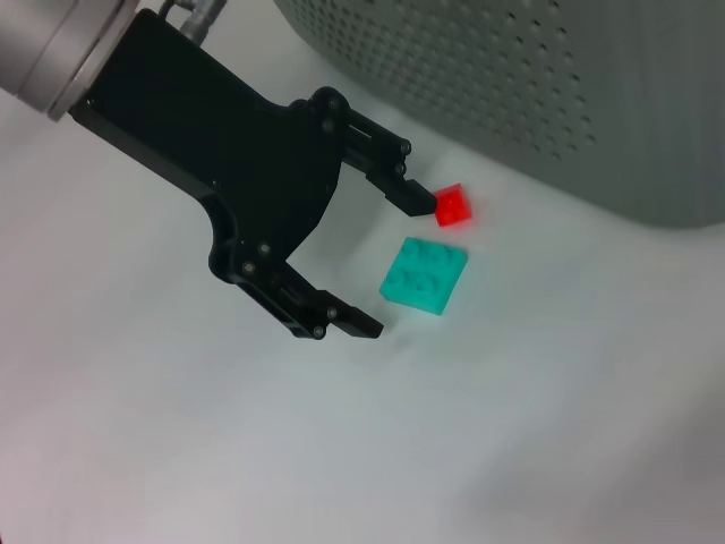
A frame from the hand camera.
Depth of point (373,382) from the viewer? The camera is 31.0 centimetres from point (373,382).
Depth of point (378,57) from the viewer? The camera is 32.8 centimetres from point (378,57).
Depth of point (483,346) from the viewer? The camera is 29.5 centimetres from point (483,346).
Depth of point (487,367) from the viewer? The camera is 28.9 centimetres from point (487,367).
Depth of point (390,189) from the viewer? The camera is 31.2 centimetres from point (390,189).
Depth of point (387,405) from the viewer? The camera is 30.2 centimetres from point (387,405).
